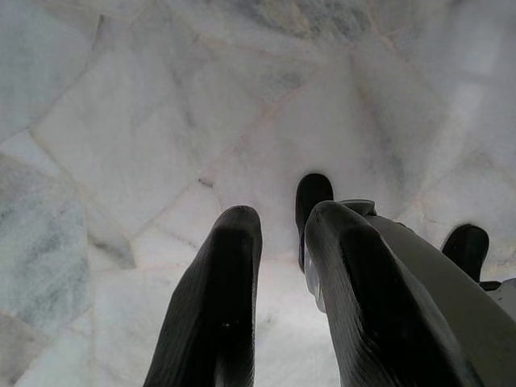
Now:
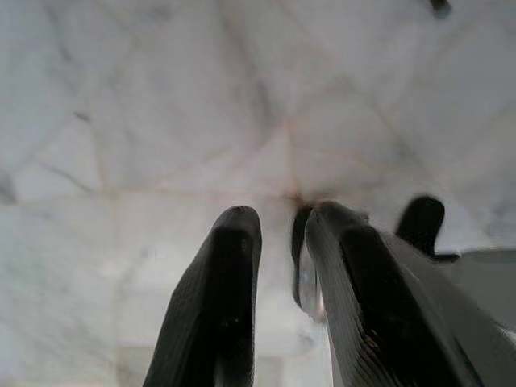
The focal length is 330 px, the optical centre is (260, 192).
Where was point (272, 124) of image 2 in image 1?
[406, 198]
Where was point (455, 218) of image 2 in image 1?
out of view
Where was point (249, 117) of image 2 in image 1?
[382, 190]
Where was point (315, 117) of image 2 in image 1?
[451, 192]
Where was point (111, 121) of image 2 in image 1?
[237, 189]
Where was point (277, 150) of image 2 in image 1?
[410, 224]
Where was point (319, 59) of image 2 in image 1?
[457, 133]
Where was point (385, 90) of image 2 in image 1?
out of view
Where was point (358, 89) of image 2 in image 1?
[496, 165]
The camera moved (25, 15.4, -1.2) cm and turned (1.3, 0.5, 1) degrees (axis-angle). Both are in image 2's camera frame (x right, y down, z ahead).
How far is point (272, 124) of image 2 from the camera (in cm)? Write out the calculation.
Same point in image 1: (406, 198)
Lens distortion: small
Without the rotation = (406, 198) rotated by (-1.3, -0.5, -1) degrees = (403, 203)
Shift in x = 403 − 272 = 131 px
Pixels from centre = 403 − 260 = 143 px
Depth = (focal length × move right − pixels from centre × move ahead) / shift = (330 × 25 − 143 × (-1.2)) / 131 = (8250 − (-171.6)) / 131 = 8421.6 / 131 = 64.3 cm
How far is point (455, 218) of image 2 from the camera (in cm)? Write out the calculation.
Same point in image 1: out of view, so can't triangulate
Depth ≈ 62.7 cm
